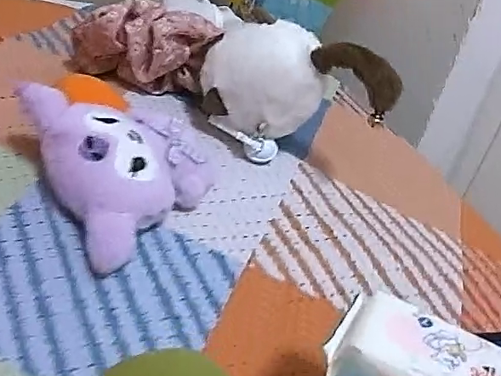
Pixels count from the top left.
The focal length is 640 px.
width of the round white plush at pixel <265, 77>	0.071 meters
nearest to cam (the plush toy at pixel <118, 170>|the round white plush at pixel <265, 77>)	the plush toy
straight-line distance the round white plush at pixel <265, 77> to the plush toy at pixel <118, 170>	0.117 meters
